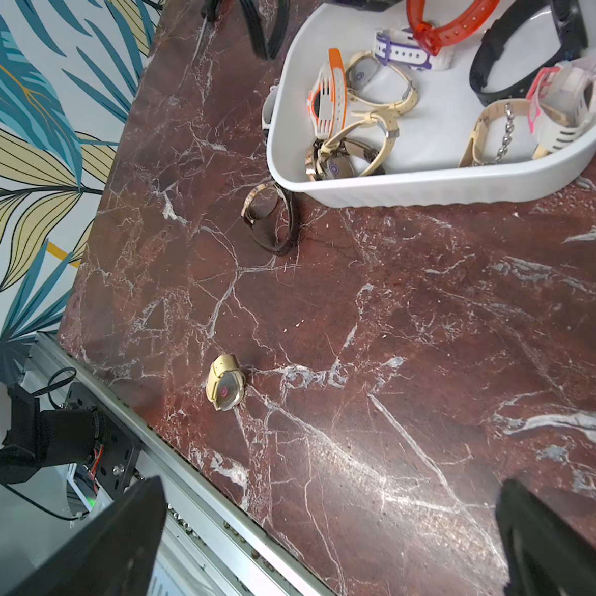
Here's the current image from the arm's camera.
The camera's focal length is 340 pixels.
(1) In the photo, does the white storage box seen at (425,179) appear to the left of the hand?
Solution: No
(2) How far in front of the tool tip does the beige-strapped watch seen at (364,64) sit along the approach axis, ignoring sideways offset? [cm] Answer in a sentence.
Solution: The remaining forward travel before the fingers are even with the beige-strapped watch seen at (364,64) is 30.5 centimeters.
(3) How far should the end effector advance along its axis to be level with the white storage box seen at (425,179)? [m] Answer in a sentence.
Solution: The forward distance from the fingertips along the gripper's pointing direction to the white storage box seen at (425,179) is 0.158 meters.
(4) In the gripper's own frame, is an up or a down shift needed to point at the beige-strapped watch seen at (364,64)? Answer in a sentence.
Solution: To aim directly at the beige-strapped watch seen at (364,64), the end effector must shift, in its own frame, up.
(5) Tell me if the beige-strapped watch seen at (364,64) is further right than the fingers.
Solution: Yes
